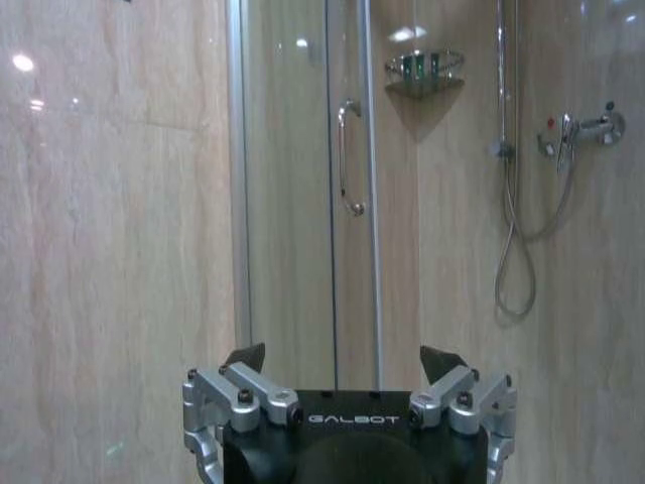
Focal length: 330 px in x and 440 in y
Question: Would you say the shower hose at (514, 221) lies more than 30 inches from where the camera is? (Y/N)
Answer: Y.

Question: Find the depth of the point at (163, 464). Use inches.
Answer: Roughly 31.4 inches.

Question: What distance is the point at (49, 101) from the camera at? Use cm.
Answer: Roughly 66.9 centimeters.

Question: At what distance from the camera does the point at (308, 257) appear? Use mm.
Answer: Roughly 703 millimeters.

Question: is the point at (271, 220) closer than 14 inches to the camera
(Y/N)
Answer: N.

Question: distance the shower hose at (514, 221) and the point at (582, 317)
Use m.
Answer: Roughly 0.307 meters.

